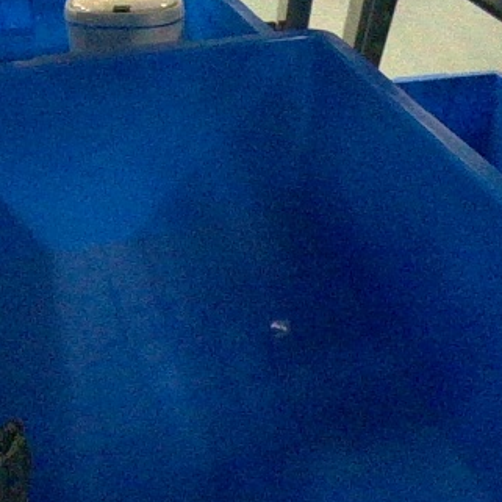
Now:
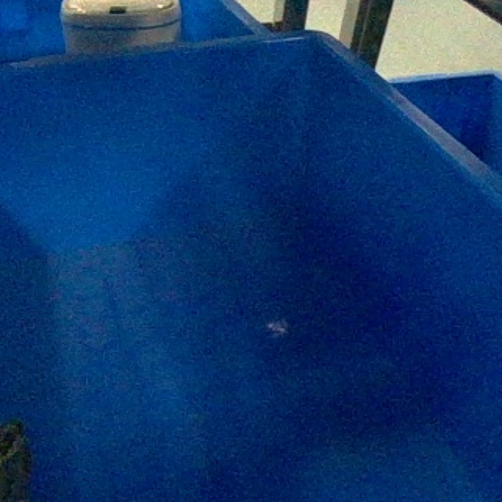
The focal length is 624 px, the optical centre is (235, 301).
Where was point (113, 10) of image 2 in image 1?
[117, 9]
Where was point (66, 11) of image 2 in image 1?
[70, 10]
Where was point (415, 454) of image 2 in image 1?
[418, 453]
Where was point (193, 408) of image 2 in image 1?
[196, 407]
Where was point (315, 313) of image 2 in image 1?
[318, 312]
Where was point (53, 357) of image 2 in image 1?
[57, 355]
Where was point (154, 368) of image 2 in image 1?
[157, 366]
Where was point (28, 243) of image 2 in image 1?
[32, 241]
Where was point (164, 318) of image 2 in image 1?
[168, 316]
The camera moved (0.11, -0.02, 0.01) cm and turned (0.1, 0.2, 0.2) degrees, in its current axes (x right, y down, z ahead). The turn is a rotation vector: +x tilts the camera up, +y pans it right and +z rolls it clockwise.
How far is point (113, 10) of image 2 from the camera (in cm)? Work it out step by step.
In image 1: (117, 9)
Lens distortion: small
Without the rotation = (117, 9) rotated by (-0.1, -0.2, -0.2) degrees = (114, 11)
Disparity in x = 114 - 113 = 1 px, too small to triangulate
Depth ≈ 69.2 cm
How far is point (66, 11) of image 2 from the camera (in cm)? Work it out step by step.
In image 1: (70, 10)
Lens distortion: small
Without the rotation = (70, 10) rotated by (-0.1, -0.2, -0.2) degrees = (67, 12)
Disparity in x = 67 - 66 = 1 px, too small to triangulate
Depth ≈ 69.6 cm
